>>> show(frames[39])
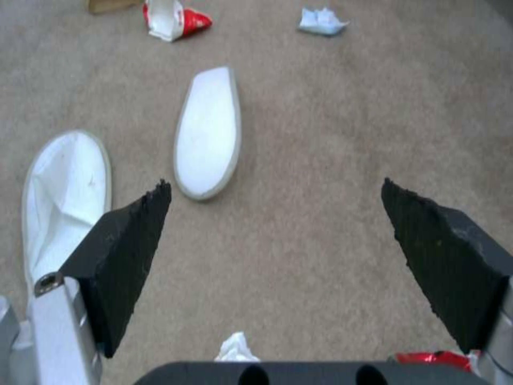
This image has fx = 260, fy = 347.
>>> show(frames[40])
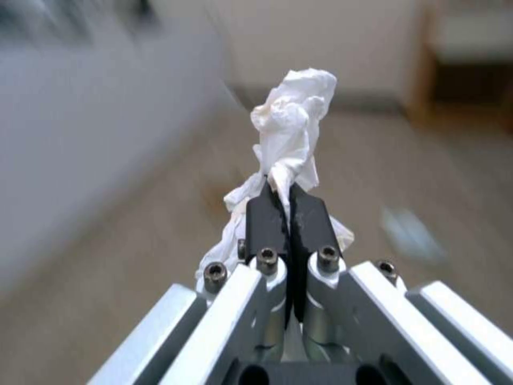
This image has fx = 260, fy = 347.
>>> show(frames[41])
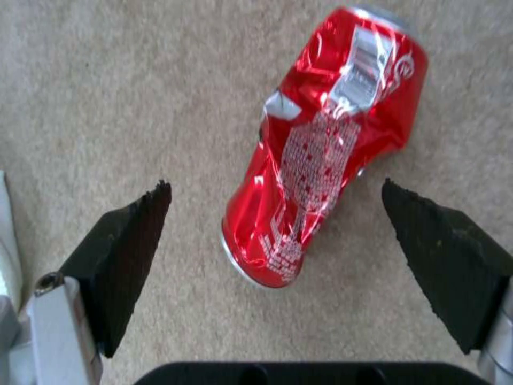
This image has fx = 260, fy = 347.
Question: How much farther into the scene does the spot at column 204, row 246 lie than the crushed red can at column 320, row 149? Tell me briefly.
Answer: About 76 mm further away.

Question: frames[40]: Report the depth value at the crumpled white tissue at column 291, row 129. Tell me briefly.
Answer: Maybe 135 mm.

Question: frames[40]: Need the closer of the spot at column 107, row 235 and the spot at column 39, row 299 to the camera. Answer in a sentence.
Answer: The spot at column 39, row 299 sits closer.

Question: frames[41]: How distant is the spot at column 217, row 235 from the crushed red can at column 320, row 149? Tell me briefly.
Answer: approx 105 mm

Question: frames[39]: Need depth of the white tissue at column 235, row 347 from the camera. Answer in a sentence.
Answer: The depth is 254 mm.

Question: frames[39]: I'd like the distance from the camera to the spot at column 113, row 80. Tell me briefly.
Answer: Maybe 519 mm.

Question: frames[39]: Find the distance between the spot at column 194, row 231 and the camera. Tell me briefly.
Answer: About 354 mm.

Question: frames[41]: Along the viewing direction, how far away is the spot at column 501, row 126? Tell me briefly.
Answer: 145 mm.

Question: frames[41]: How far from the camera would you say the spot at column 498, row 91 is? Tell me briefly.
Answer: Estimated at 147 mm.

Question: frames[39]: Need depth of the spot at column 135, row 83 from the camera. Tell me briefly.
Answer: Roughly 521 mm.

